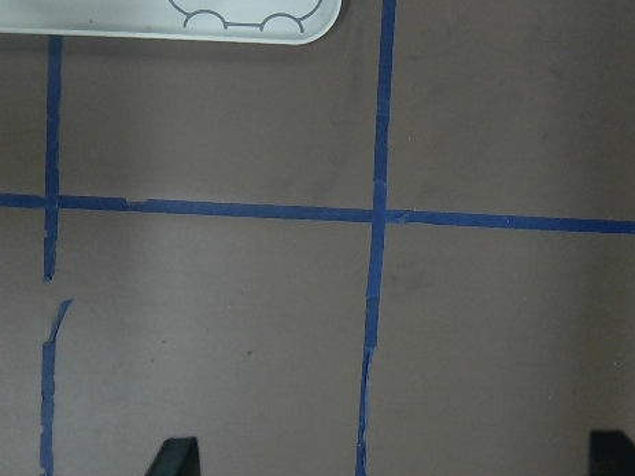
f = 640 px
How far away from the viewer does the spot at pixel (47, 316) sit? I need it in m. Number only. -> 0.490
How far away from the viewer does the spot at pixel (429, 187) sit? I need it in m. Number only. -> 0.486
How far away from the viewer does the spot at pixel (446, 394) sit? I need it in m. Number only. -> 0.506
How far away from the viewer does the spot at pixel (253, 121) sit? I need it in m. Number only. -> 0.478
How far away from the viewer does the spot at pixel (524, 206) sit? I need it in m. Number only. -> 0.488
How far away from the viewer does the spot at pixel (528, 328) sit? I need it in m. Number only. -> 0.500
